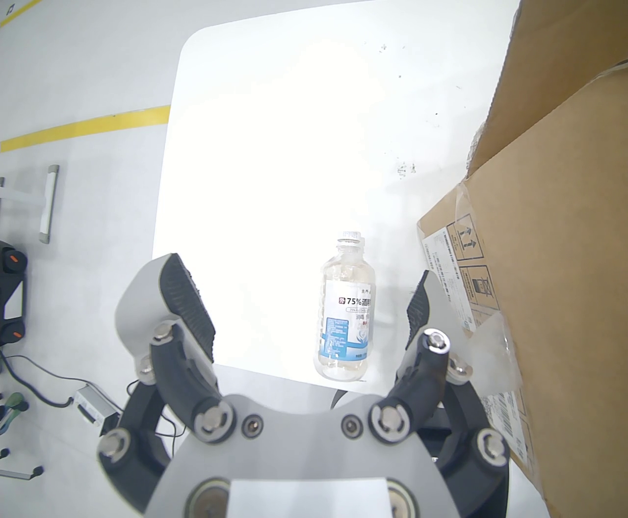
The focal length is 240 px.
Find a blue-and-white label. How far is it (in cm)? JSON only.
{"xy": [347, 301], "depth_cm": 26.9}
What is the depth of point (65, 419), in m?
1.191
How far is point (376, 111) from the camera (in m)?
0.334
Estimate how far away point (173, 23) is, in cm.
116.5
